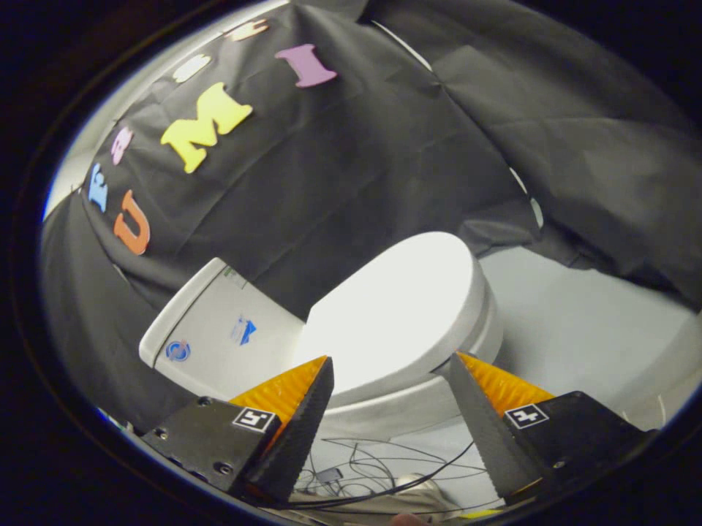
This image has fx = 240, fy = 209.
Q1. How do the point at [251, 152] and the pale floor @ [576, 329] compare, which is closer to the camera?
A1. the pale floor @ [576, 329]

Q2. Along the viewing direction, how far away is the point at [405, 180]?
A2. 92.3 centimeters

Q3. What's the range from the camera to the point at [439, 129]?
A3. 69.7 centimeters

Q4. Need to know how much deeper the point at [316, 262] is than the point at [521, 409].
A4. 107.8 centimeters

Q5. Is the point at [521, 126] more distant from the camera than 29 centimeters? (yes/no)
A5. yes

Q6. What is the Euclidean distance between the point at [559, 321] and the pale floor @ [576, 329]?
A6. 7.3 centimeters

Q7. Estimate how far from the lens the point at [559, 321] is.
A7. 49.2 centimeters

